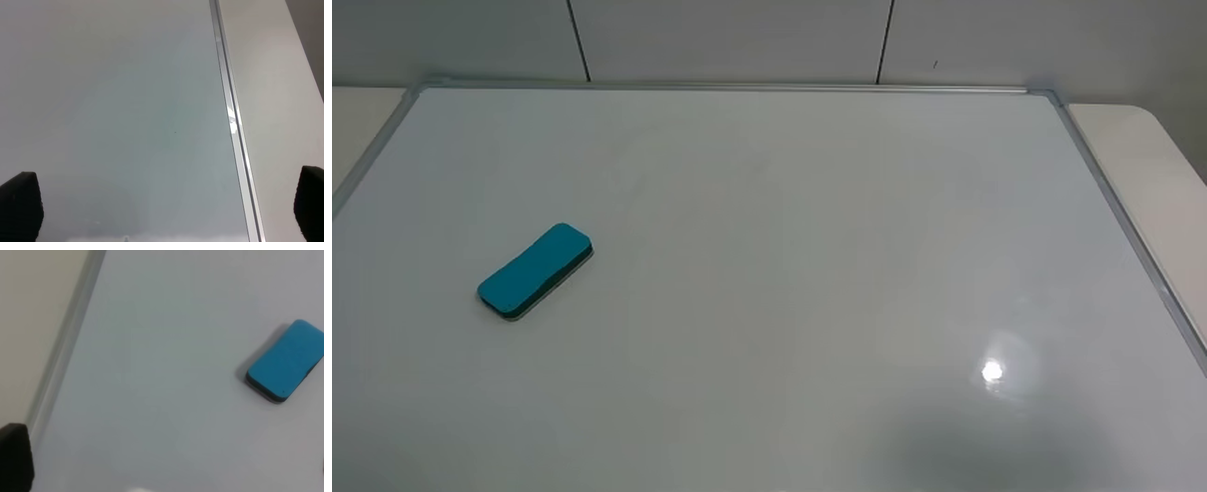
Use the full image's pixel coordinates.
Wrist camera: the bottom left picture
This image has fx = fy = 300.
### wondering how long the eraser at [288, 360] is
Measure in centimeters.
My estimate is 10.6 centimetres.

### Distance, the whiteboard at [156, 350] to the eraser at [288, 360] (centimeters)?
Roughly 16.2 centimetres in a straight line.

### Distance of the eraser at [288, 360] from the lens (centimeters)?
Roughly 36.2 centimetres from the viewpoint.

